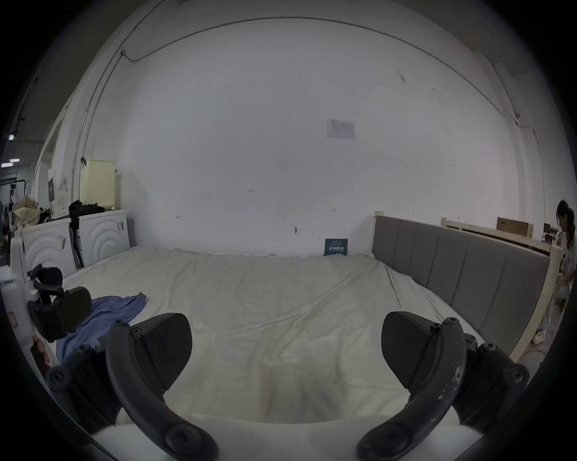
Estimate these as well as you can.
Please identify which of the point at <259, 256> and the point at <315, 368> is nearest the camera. point at <315, 368>
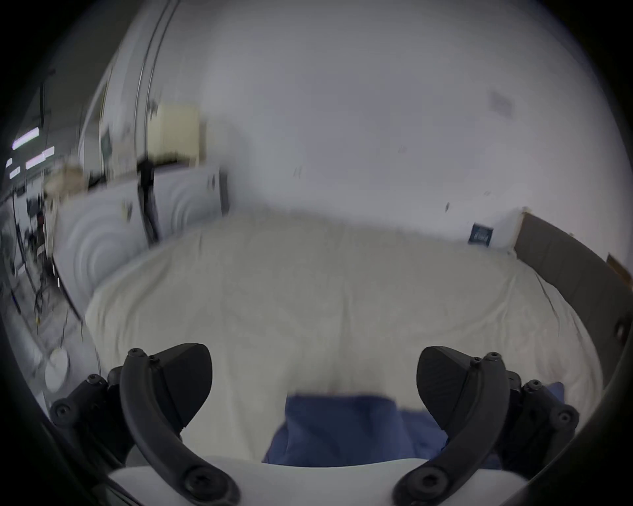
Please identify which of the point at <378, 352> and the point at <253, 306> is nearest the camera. point at <378, 352>
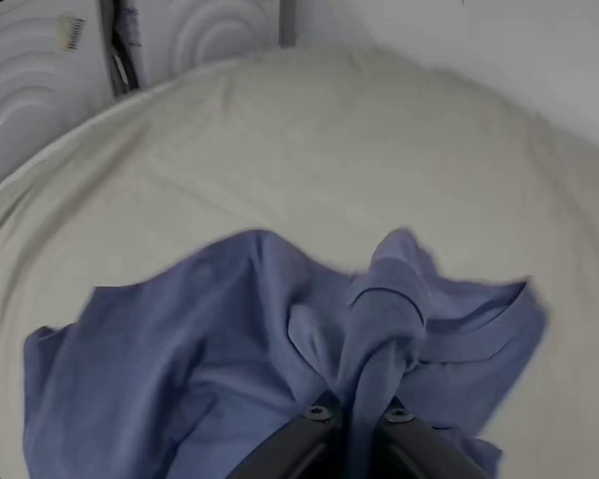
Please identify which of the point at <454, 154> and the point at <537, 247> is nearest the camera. point at <537, 247>
